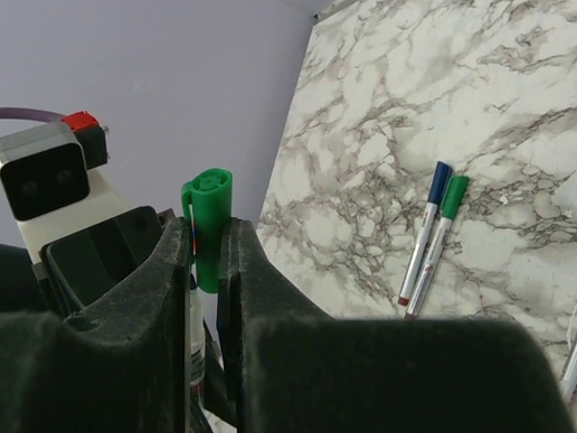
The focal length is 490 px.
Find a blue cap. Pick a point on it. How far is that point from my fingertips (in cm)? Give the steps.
Where the fingertips would meet: at (213, 227), depth ≈ 14.9 cm
Blue cap: at (441, 175), depth ≈ 45.0 cm
Forward = object depth − fingertip depth = 45.0 − 14.9 = 30.1 cm
Right of the fingertips ≈ 19.7 cm
Down from the fingertips ≈ -1.1 cm
Straight-line distance = √(forward² + right² + down²) = √(30.1² + 19.7² + (-1.1)²) = 36.0 cm
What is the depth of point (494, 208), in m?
0.40
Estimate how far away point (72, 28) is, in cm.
75.6
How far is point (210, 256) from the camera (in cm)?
12.1
